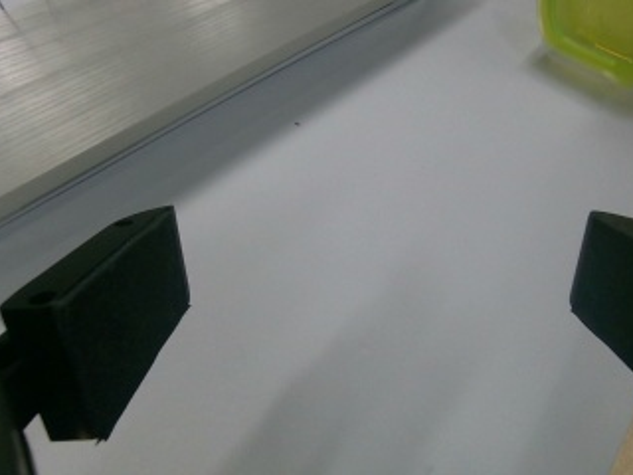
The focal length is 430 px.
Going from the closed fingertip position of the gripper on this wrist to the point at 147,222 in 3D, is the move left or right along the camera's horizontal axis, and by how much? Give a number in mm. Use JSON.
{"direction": "left", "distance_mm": 54}

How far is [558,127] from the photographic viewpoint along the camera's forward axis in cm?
23.7

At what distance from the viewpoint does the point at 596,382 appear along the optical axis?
149 millimetres

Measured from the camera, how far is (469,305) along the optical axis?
169 mm

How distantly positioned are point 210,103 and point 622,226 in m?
0.211

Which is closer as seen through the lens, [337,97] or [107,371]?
[107,371]

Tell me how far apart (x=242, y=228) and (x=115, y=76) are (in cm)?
12.0

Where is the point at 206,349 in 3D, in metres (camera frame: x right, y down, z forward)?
(-0.040, 0.041, 0.161)

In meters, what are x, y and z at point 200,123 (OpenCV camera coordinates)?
(-0.062, -0.061, 0.237)

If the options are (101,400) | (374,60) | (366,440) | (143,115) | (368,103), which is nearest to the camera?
(101,400)

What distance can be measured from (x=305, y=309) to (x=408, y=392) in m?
0.050

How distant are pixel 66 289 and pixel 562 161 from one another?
23.3 cm

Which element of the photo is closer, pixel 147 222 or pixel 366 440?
pixel 147 222

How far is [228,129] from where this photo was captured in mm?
235

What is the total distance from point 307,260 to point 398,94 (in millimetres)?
130

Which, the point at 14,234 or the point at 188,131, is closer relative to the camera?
the point at 14,234

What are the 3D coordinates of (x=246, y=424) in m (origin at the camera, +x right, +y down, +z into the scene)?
(-0.023, 0.062, 0.145)

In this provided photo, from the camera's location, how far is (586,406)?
144mm

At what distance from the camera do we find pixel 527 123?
0.783 feet

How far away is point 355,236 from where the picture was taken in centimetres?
19.1

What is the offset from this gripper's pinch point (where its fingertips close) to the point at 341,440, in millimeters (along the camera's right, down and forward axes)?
(-10, 65, 30)

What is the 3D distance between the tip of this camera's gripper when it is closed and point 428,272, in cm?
7.6

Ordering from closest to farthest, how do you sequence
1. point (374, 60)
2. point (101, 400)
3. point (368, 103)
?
point (101, 400) < point (368, 103) < point (374, 60)

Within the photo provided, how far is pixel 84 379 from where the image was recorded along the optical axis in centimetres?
7.2

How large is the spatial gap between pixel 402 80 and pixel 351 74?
32 millimetres

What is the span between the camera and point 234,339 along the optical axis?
0.535 ft

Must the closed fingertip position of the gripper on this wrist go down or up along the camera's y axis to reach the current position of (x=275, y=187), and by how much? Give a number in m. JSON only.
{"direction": "up", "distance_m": 0.026}
